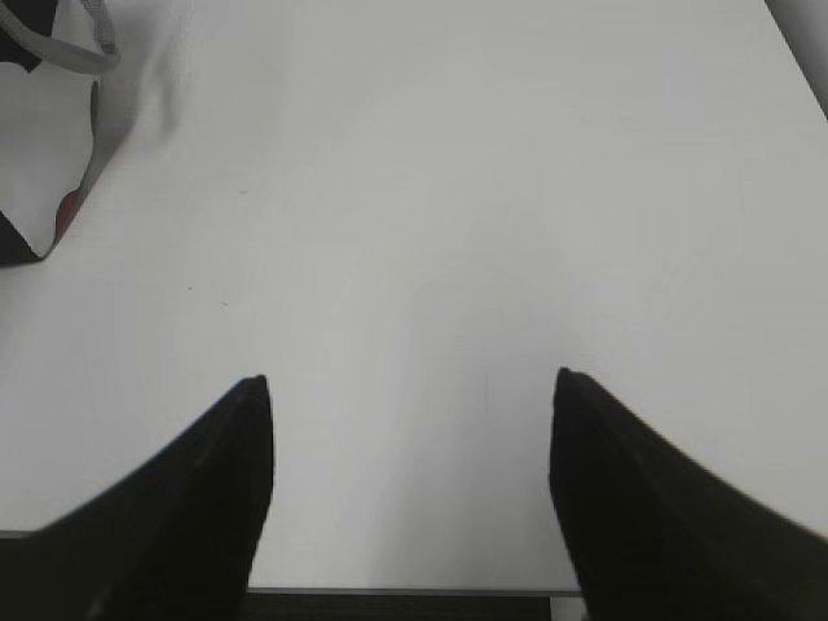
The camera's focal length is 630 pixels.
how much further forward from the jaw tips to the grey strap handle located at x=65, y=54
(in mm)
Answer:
319mm
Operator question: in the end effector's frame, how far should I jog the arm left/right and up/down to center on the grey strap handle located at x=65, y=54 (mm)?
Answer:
left 204mm / up 41mm
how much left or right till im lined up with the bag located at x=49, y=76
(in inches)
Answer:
left 8.8in
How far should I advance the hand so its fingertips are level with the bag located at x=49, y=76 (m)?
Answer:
0.331m
